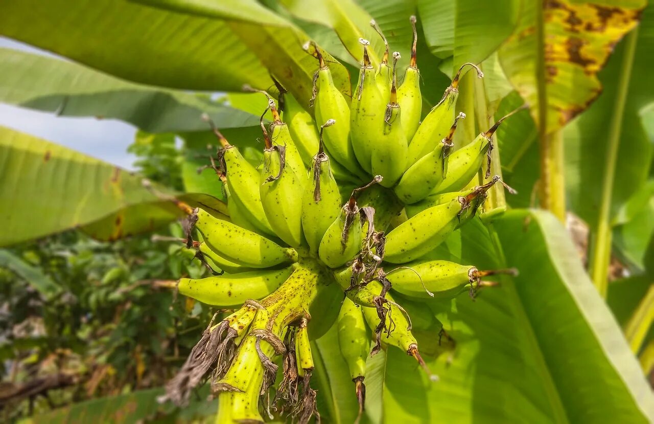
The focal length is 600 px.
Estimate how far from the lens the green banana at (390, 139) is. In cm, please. 53.5 cm
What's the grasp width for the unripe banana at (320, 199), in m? 0.032 m
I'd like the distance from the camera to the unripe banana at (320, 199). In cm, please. 50.1 cm
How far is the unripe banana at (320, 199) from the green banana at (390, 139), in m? 0.090 m
